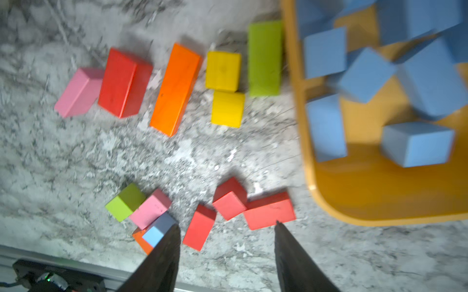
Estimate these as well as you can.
**Is it untrue that the blue brick near (358,83) is not right of the small yellow cube near (223,65)?
[A] no
[B] yes**
[B]

**If this photo were printed on thin paper and viewed through the back against a light, would the small yellow cube near (223,65) appear to the right or left of the blue block near (416,143)?
[A] left
[B] right**
[B]

**Which vertical edge of the frame is not the closest one to the yellow tub near (369,192), right or left?
[A] left
[B] right**
[A]

